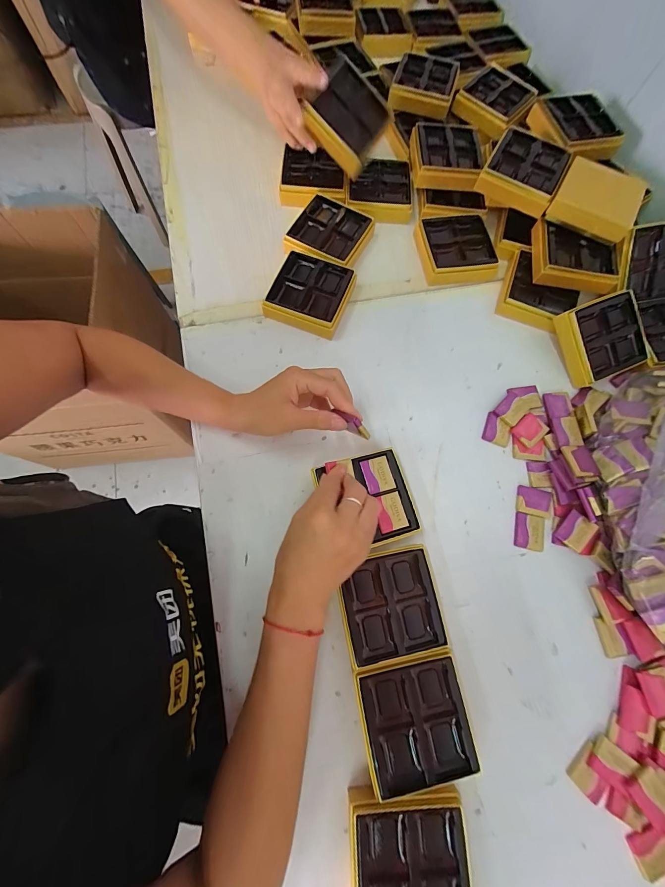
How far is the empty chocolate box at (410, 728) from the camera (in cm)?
31.2
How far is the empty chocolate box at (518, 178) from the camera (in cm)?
46.1
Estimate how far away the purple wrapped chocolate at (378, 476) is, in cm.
36.6
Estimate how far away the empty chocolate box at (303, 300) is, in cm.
44.2
